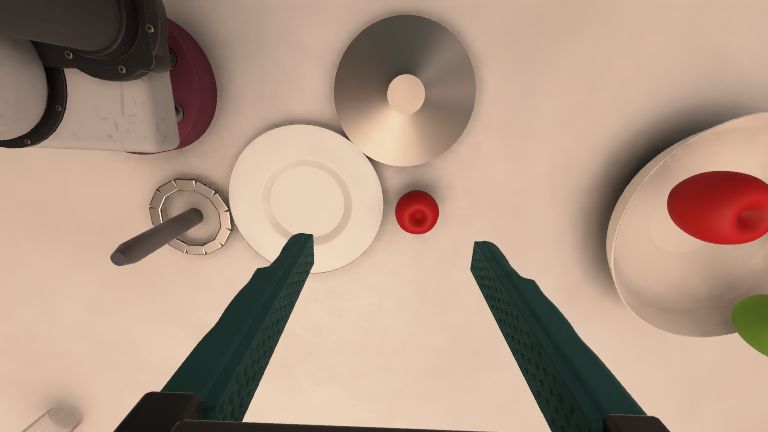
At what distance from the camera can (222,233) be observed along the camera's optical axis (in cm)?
47.8

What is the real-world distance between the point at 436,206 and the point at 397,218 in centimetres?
5.3

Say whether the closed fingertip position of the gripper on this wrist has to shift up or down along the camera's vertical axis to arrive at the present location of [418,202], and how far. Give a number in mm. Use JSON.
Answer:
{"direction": "up", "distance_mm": 36}

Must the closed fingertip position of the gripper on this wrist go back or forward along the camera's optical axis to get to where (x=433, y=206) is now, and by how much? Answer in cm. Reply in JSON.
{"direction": "forward", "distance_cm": 25.0}

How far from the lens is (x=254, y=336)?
9.1 centimetres

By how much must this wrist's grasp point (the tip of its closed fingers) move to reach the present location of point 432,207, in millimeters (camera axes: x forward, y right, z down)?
(249, 57, -29)

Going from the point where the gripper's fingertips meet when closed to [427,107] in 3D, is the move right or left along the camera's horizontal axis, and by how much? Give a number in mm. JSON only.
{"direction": "right", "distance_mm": 49}

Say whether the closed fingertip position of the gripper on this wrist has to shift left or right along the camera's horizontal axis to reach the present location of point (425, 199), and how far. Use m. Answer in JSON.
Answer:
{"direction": "right", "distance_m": 0.048}

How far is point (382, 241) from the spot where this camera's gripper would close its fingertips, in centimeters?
32.5

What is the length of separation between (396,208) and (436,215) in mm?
53

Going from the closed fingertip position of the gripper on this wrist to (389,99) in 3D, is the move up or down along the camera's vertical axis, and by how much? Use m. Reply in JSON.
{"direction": "up", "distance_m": 0.155}

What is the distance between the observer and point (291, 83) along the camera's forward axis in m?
0.42

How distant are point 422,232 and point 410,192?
55mm

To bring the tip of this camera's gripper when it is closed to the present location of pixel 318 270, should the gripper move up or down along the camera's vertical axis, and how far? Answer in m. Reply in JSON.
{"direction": "down", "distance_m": 0.065}

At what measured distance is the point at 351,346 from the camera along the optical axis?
1.819 ft

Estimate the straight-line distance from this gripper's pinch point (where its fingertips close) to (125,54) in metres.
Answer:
0.25

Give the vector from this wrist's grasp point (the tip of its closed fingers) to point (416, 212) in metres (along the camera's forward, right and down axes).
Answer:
(0.253, 0.037, -0.023)

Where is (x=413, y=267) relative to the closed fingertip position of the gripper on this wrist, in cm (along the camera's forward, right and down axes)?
(33.8, 4.1, 6.2)

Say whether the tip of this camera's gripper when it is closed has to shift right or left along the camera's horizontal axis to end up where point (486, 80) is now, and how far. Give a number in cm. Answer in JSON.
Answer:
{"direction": "right", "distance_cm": 12.7}

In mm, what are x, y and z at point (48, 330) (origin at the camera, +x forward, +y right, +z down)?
(551, -570, 195)
